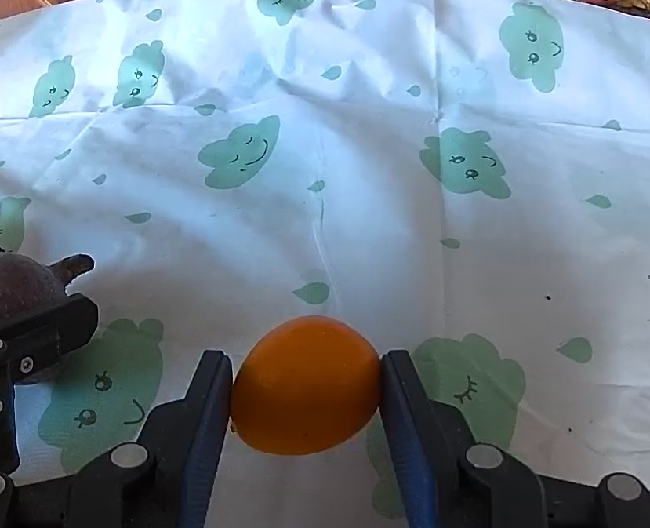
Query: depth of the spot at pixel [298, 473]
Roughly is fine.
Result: 135 millimetres
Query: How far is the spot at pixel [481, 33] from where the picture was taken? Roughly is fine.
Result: 276 millimetres
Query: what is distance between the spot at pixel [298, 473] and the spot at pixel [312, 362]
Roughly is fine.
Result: 46 millimetres
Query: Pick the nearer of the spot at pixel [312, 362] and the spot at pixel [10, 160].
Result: the spot at pixel [312, 362]
